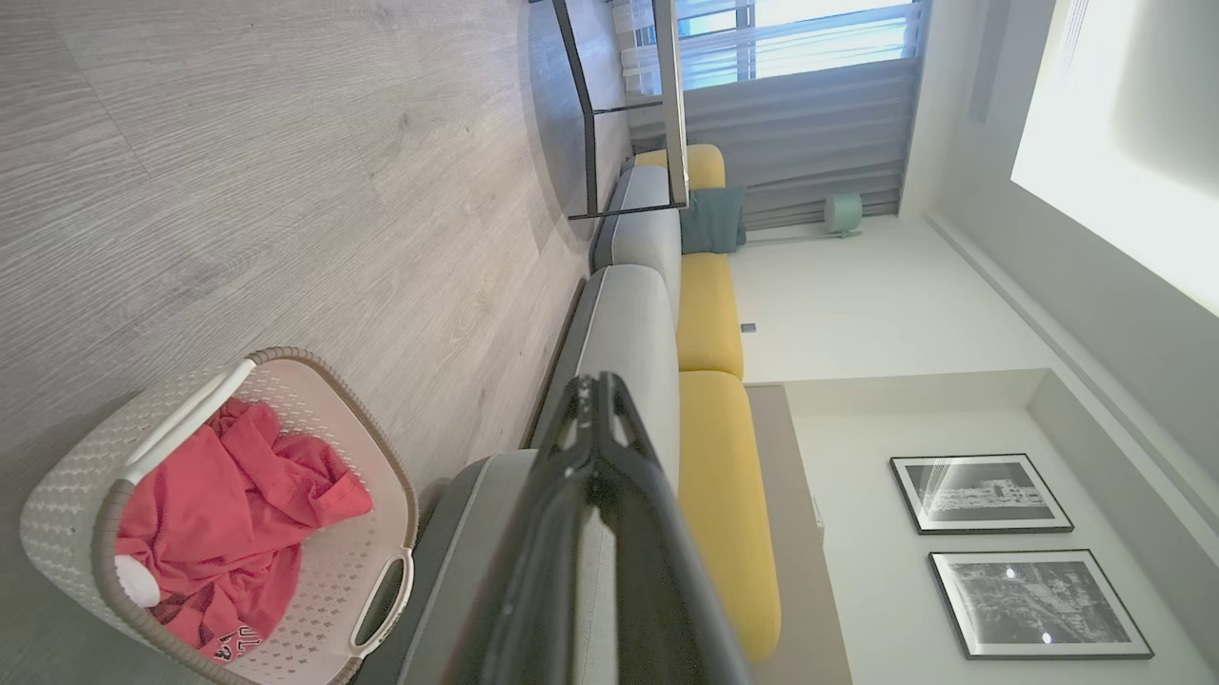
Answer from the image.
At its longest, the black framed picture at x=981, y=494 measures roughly 27.8 in.
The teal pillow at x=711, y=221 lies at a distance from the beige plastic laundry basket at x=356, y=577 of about 116.9 in.
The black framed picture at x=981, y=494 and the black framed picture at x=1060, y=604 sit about 21.5 in from each other.
